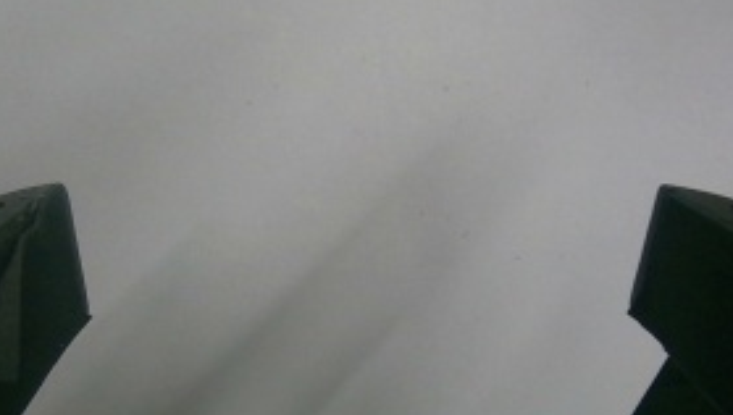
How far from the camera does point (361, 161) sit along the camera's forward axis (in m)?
0.142

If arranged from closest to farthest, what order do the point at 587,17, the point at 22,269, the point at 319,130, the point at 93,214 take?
the point at 22,269, the point at 93,214, the point at 319,130, the point at 587,17

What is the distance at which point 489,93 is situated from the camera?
15.9cm

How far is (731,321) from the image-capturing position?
0.253 ft

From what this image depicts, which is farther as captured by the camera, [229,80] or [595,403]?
[595,403]

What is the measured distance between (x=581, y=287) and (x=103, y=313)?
123mm

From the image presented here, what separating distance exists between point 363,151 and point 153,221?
5.3cm

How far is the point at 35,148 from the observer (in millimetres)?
115

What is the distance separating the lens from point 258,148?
0.133 m

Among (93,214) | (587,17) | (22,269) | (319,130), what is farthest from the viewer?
(587,17)

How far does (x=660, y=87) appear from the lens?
0.183m

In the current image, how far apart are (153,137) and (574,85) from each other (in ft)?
0.387

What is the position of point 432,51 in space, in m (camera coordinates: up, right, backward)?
(0.041, 0.017, -0.155)

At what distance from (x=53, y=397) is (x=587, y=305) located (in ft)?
0.441

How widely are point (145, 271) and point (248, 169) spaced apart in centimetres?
3.2

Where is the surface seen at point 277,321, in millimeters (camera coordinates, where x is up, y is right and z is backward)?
(-26, -20, -128)

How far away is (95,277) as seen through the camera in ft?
0.378

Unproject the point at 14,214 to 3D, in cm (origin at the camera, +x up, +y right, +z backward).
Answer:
(-0.1, -4.5, -7.1)

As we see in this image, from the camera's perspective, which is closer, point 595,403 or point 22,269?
point 22,269

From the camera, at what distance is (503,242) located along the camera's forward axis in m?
0.153

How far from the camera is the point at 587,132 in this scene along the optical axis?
0.170 m

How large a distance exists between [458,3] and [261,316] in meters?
0.099

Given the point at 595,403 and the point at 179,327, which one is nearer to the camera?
the point at 179,327
